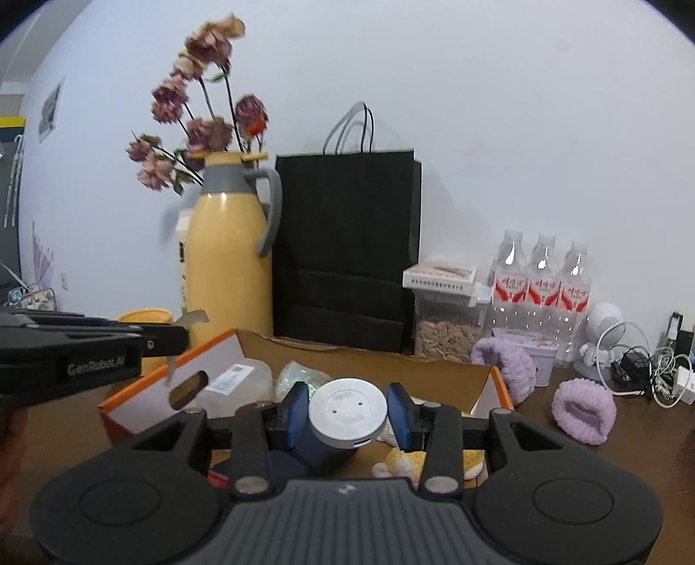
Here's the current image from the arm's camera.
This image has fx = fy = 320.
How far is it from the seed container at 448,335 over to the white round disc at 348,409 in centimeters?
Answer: 36.3 centimetres
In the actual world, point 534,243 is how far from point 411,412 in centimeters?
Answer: 52.4 centimetres
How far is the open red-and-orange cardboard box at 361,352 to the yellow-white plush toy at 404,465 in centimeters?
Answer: 16.8 centimetres
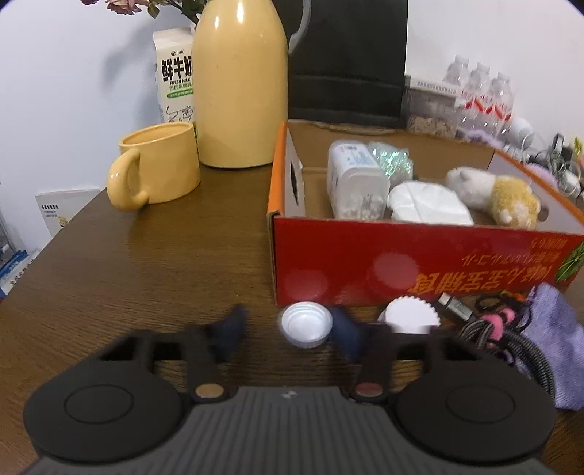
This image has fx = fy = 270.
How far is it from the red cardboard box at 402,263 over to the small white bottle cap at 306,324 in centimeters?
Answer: 6.6 centimetres
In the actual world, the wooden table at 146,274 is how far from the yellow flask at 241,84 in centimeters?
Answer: 25.3 centimetres
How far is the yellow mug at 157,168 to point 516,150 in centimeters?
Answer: 75.3 centimetres
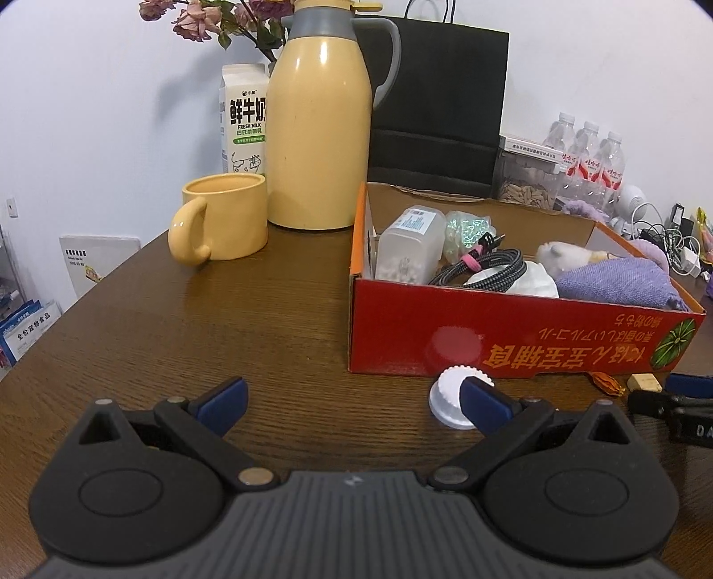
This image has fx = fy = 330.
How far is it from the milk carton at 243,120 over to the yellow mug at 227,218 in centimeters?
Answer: 22.2 centimetres
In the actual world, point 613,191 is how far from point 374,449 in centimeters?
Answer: 68.6 centimetres
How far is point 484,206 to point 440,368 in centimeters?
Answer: 24.6 centimetres
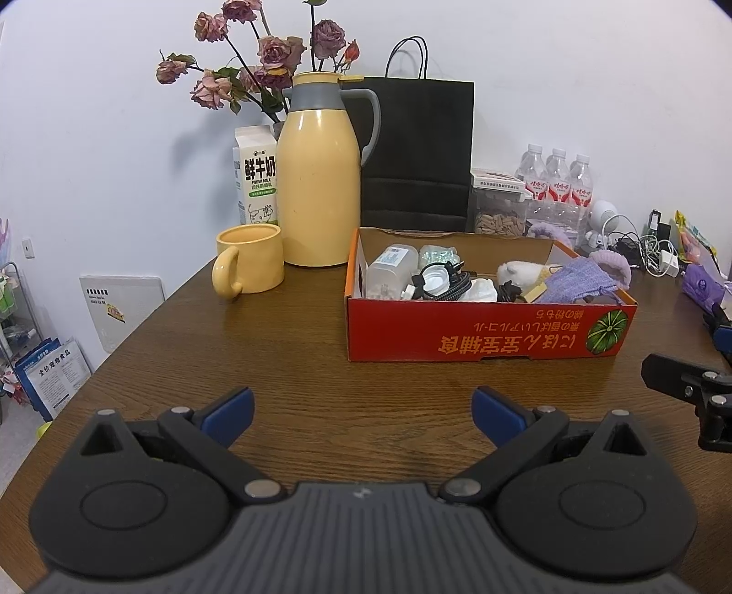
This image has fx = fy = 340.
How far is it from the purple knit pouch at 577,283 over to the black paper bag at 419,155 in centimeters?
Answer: 39.5 centimetres
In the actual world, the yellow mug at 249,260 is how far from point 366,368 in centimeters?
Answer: 22.7 centimetres
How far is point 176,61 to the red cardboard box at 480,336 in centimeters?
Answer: 70.3 centimetres
